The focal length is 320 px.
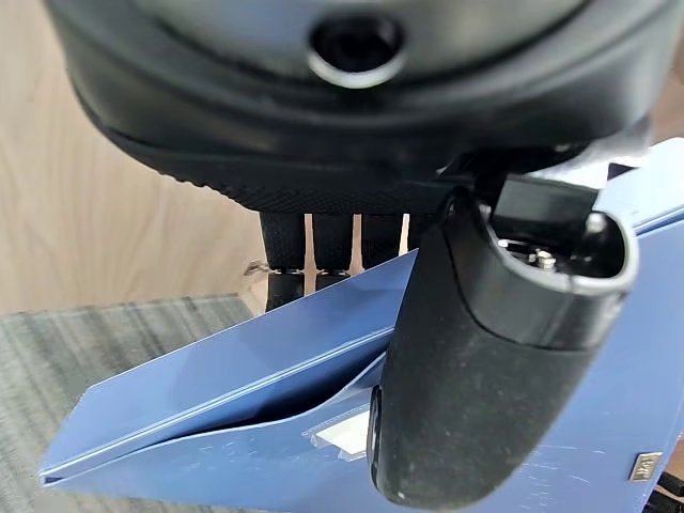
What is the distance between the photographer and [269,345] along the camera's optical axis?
0.115 meters

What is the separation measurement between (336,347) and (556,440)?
0.435ft

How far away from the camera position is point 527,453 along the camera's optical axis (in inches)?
2.74

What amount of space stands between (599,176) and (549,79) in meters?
0.019

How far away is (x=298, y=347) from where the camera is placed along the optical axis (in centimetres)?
10.9

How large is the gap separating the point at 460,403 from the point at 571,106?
0.179ft

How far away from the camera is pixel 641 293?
0.109 meters

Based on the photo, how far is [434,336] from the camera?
64mm

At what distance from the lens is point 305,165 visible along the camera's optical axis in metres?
0.062

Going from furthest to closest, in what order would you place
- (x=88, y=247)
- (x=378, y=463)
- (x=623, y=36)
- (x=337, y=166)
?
(x=88, y=247), (x=378, y=463), (x=337, y=166), (x=623, y=36)

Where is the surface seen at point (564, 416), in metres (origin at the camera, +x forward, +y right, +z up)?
(0.149, 0.096, -0.067)

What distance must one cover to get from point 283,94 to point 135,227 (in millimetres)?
553

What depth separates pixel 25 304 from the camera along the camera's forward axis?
0.507m

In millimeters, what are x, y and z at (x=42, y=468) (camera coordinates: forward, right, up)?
(126, -126, -79)

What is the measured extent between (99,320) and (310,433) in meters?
0.627

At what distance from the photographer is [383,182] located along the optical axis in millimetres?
66

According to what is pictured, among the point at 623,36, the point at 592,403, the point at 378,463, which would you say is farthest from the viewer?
the point at 592,403

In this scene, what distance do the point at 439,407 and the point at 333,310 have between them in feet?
0.193

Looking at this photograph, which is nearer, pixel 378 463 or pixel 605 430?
pixel 378 463

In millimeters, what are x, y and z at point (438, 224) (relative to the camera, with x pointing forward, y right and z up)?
(67, 17, 9)

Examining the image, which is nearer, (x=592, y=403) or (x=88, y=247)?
(x=592, y=403)

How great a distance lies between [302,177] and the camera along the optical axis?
0.067 m
